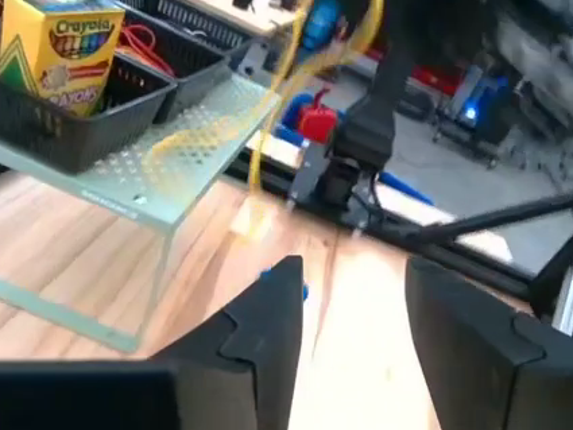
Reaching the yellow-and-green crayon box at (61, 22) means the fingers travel 17 cm left, 7 cm up and 19 cm forward.
